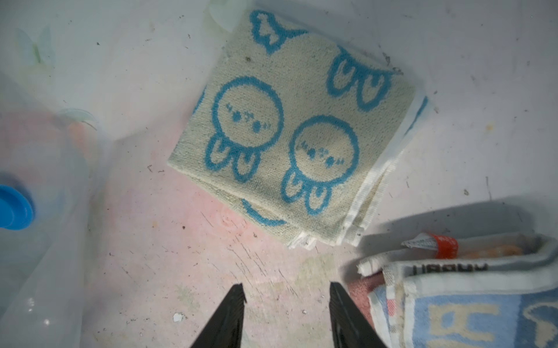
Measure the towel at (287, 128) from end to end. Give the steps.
Actual size: about 15.2 cm
Edges: (206, 86), (386, 180)
Apparent size = sqrt((386 - 206)^2 + (180 - 86)^2) = 203 px
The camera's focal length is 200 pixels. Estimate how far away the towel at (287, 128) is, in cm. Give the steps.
Distance = focal length * actual size / apparent size = 200 * 15.2 / 203 = 15.0 cm
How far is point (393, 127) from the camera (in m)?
0.124
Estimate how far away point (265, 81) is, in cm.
13.7
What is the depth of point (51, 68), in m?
0.194
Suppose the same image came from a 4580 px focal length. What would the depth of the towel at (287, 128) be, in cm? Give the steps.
Distance = focal length * actual size / apparent size = 4580 * 15.2 / 203 = 342.9 cm
